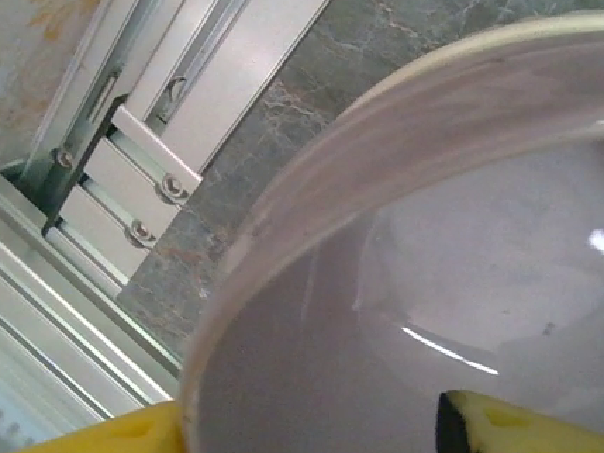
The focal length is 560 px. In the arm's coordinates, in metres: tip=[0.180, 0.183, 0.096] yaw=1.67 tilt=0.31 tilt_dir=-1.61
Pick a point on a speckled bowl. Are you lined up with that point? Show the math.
Speckled bowl: at (530, 225)
Where the gripper would land: (385, 282)
Error right in the image ≈ 0.031 m
Error up in the image ≈ 0.013 m
Image right, in the arm's axes = (cos(yaw), sin(yaw)) = (cos(1.67), sin(1.67)) = (-0.099, 0.995)
Image up, in the arm's axes = (-sin(yaw), cos(yaw)) = (-0.995, -0.099)
Move = error right × image right + error up × image up = 0.031 × (-0.099, 0.995) + 0.013 × (-0.995, -0.099) = (-0.016, 0.030) m
Goal = tip + move = (0.180, 0.183) + (-0.016, 0.030) = (0.164, 0.213) m
Distance to move = √((-0.016)² + 0.030²) = 0.034 m
Lined up (within 0.02 m)? 0.034 ≥ 0.02, so no
